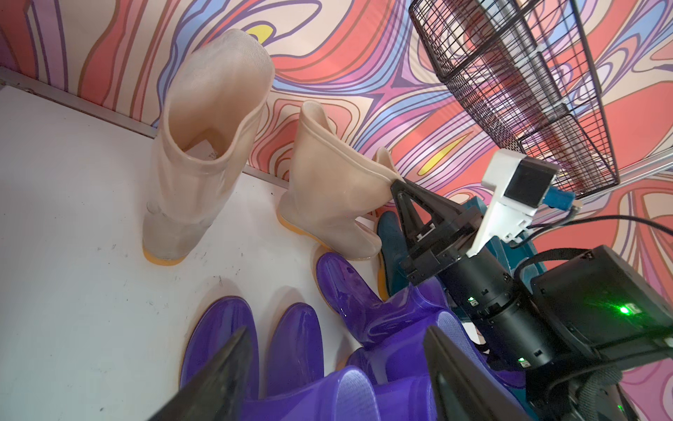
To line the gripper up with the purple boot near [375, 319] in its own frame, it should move 65 millimetres right and 255 millimetres down.
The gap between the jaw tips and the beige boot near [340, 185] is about 241 millimetres.
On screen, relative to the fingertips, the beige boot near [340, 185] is higher.
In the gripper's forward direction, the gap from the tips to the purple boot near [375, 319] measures 217 millimetres.
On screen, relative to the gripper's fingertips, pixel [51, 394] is lower.
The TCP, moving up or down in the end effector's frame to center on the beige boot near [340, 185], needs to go 32 millimetres down.
